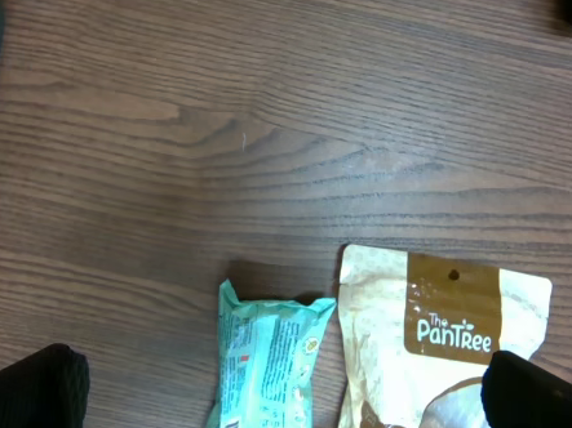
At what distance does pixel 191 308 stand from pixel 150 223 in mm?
66

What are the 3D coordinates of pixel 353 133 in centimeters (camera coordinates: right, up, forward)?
(4.6, 5.6, 29.2)

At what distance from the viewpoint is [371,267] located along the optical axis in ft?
0.936

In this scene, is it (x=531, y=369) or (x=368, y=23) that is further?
(x=368, y=23)

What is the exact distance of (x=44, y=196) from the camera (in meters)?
0.287

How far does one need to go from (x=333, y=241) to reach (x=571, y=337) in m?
0.189

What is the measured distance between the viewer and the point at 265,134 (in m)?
0.290

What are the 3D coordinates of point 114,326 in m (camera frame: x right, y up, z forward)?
(-0.122, -0.080, 0.294)

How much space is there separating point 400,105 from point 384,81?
0.78 inches

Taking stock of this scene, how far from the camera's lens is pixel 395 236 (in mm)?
296

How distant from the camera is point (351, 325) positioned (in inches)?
10.85

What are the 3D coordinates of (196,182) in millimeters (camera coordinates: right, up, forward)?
(-62, 22, 290)

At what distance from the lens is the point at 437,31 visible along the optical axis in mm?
291

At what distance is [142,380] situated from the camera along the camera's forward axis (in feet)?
0.972

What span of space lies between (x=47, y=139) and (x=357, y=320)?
24.3 cm

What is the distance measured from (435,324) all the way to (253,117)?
0.183 meters

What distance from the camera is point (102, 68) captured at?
28.5 centimetres

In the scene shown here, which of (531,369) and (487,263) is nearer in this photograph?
(531,369)

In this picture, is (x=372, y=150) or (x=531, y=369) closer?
(x=531, y=369)

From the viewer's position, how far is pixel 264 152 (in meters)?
0.291

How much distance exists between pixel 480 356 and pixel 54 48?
0.351 meters
